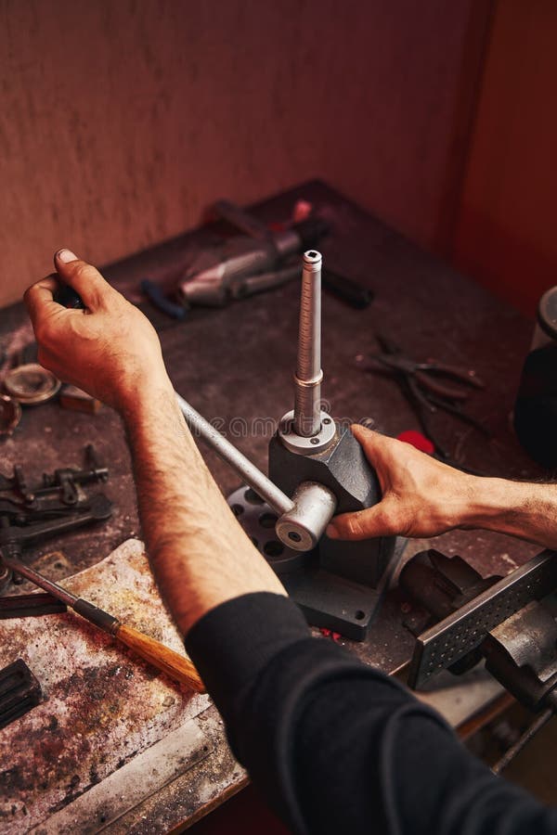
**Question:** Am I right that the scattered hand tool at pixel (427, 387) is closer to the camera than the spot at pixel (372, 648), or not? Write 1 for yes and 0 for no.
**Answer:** 0

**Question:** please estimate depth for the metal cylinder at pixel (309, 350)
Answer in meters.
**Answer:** Somewhere near 1.00 meters.

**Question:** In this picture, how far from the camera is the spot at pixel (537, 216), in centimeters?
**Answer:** Roughly 164 centimeters.

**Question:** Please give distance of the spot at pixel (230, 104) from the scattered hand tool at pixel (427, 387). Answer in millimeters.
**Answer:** My estimate is 444 millimeters.

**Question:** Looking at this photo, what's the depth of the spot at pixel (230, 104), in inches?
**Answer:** Maybe 61 inches.

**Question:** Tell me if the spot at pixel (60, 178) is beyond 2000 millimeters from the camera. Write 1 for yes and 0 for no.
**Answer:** 0

